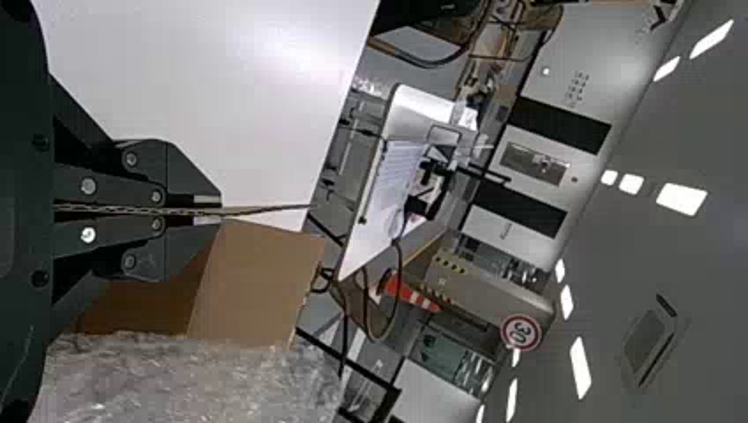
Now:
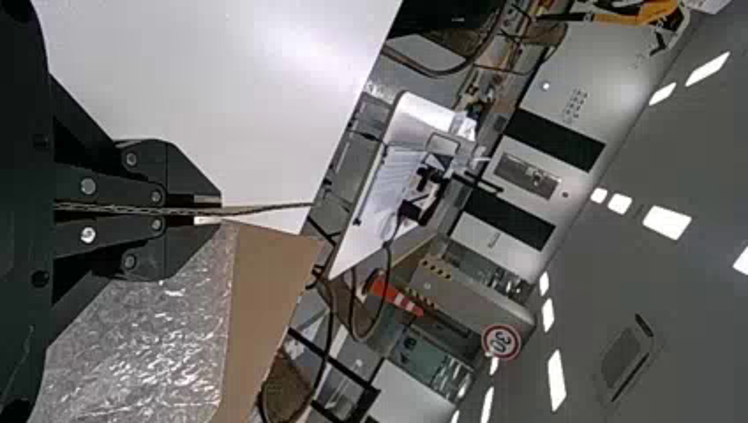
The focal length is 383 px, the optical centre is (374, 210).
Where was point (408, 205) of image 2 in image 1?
[414, 200]
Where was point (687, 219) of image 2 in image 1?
[702, 194]
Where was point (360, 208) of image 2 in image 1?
[365, 206]
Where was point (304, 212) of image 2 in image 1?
[304, 211]
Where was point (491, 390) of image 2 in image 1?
[514, 382]
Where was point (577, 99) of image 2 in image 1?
[579, 82]
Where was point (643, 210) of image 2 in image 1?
[655, 188]
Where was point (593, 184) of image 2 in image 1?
[602, 166]
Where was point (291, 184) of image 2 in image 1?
[290, 183]
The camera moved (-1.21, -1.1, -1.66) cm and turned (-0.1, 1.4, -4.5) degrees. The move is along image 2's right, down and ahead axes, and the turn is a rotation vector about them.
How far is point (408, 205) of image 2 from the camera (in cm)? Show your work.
In image 1: (414, 200)
Lens distortion: small
With the camera's turn undone = (414, 200) rotated by (0.1, -1.4, 4.5) degrees = (405, 202)
Shift in x = 405 - 408 = -3 px, too small to triangulate
Estimated depth ≈ 142.9 cm
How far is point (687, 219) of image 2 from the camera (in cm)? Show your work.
In image 1: (702, 194)
Lens distortion: small
With the camera's turn undone = (702, 194) rotated by (0.1, -1.4, 4.5) degrees = (686, 219)
Shift in x = 686 - 687 = -1 px, too small to triangulate
Estimated depth ≈ 392.2 cm
